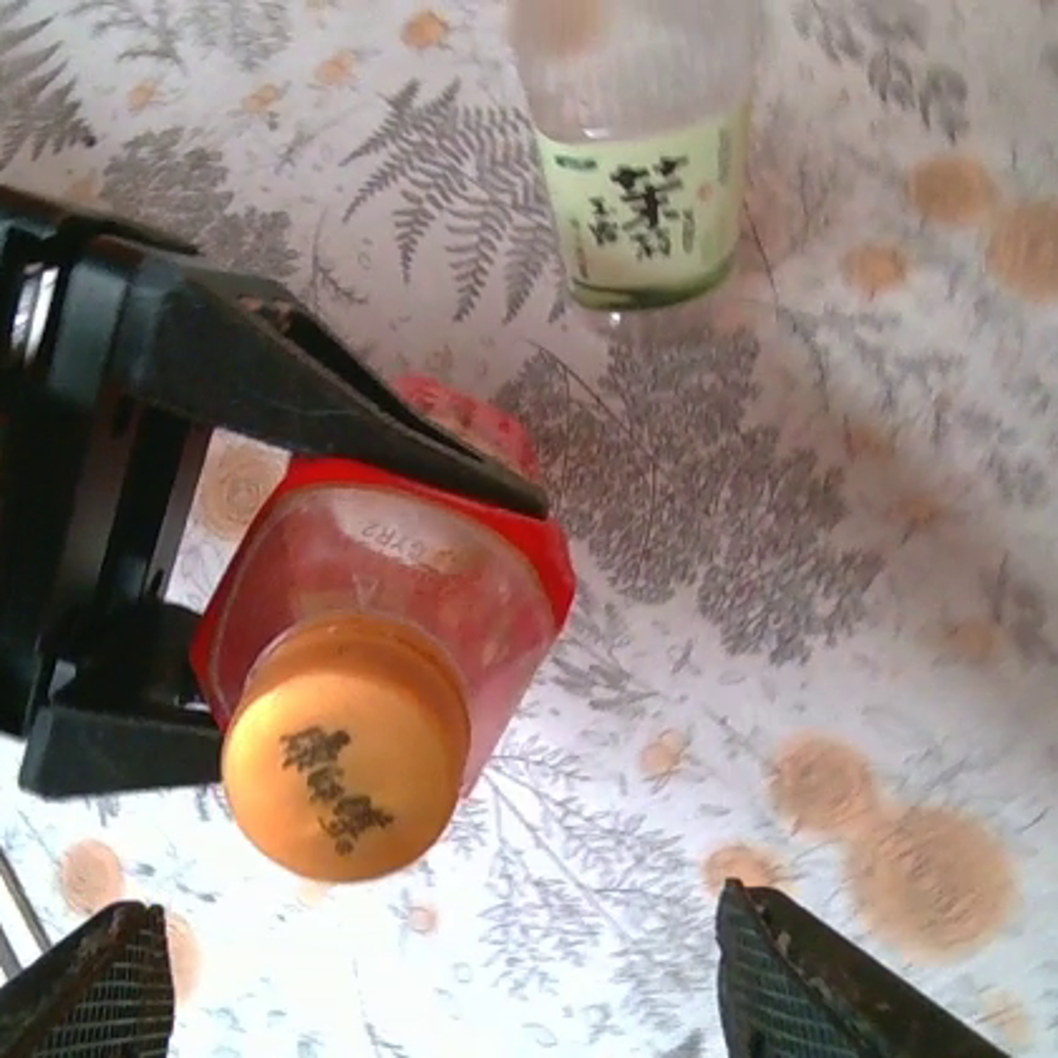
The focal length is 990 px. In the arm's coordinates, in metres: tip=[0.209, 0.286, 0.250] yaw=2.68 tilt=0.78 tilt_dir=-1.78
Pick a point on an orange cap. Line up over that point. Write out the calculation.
Orange cap: at (343, 749)
Spot straight below the gripper: (612, 909)
Gap right in the picture ~ -0.015 m
Gap up in the picture ~ 0.021 m
Picture right, in the arm's axes = (cos(yaw), sin(yaw)) = (cos(2.68), sin(2.68)) = (-0.895, 0.445)
Picture up, in the arm's axes = (-sin(yaw), cos(yaw)) = (-0.445, -0.895)
Move = gap right * picture right + gap up * picture up = -0.015 * (-0.895, 0.445) + 0.021 * (-0.445, -0.895) = (0.004, -0.025) m
Target = tip + move = (0.209, 0.286) + (0.004, -0.025) = (0.213, 0.261) m
Distance to move = sqrt(0.004**2 + (-0.025)**2) = 0.025 m
Lined up before the move (within 0.02 m)? 0.025 >= 0.02, so no
